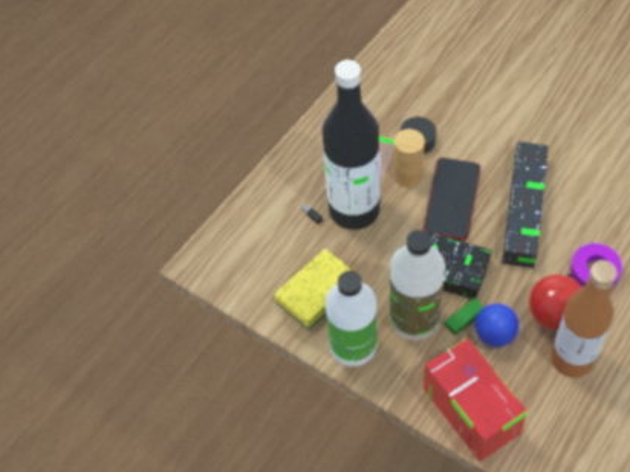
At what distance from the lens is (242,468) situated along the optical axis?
2.23 metres

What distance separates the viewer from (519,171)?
146.4cm

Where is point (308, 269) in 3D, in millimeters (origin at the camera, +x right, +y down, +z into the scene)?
(-9, 47, 1408)

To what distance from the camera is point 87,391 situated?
236.2cm

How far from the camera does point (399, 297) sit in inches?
50.50

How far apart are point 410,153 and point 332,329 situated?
304mm

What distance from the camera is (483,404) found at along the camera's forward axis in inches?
48.28

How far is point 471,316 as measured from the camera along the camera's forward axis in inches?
53.76

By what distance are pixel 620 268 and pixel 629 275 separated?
1.01 inches

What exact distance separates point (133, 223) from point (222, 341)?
418 mm

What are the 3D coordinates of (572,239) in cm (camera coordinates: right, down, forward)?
(37.7, 0.4, 143.9)

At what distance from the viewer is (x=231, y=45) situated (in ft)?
9.61

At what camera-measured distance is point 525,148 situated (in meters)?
1.49

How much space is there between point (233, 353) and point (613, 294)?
3.920 feet

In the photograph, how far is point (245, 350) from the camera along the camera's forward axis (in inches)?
94.22

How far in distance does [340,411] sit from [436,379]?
3.509 ft

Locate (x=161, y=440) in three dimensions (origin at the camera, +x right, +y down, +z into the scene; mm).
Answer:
(-342, 459, 2284)
